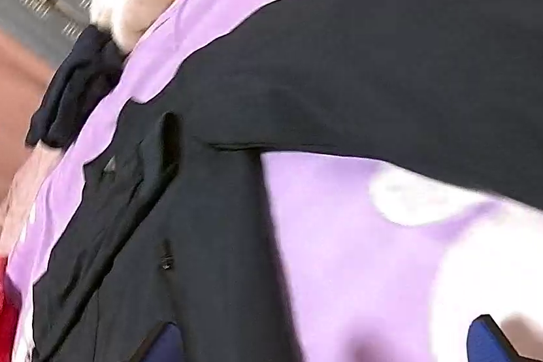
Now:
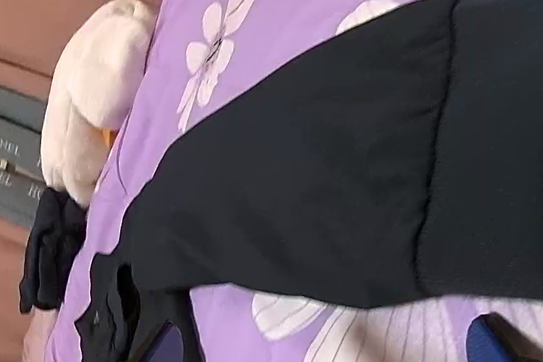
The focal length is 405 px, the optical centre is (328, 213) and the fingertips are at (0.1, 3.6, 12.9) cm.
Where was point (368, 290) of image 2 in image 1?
out of view
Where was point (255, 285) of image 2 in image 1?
[398, 162]
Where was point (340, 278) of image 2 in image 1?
out of view
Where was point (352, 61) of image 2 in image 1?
out of view
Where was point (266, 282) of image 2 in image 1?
[417, 163]
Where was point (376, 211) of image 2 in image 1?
out of view
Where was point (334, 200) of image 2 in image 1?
out of view
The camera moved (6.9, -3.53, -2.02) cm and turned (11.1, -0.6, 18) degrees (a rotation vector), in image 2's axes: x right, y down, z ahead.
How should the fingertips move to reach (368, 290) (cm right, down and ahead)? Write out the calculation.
Same point in image 1: out of view, so can't triangulate
Depth ≈ 14.5 cm
Right of the camera = (x − centre x) × depth ÷ focal length = (368 − 328) × 14.5 ÷ 405 = 1.4 cm
Down from the camera = (y − centre y) × depth ÷ focal length = (290 − 213) × 14.5 ÷ 405 = 2.8 cm
From the fingertips = (right, down, depth) − fingertips = (1.4, 2.8, 14.5) − (0.1, 3.6, 12.9) = (1.3, -0.8, 1.6) cm
Between the fingers? no
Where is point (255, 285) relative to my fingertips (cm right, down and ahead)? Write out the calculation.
Same point in image 1: (398, 162)
Lens distortion: small
Corrected for the turn = (398, 162) rotated by (-11.1, 0.6, -18) degrees = (395, 220)
Disparity in x = 395 − 255 = 140 px
Pixels from centre = 395 − 328 = 67 px
Depth = (focal length × move right − pixels from centre × move ahead) ÷ disparity = (405 × 6.9 − 67 × (-2.02)) ÷ 140 = (2794.5 − (-135.34)) ÷ 140 = 2929.84 ÷ 140 = 20.9 cm
Right of the camera ≈ -3.9 cm
Down from the camera ≈ 3.8 cm
From the fingertips = (right, down, depth) − fingertips = (-3.9, 3.8, 20.9) − (0.1, 3.6, 12.9) = (-4.0, 0.2, 8.0) cm
Between the fingers? no
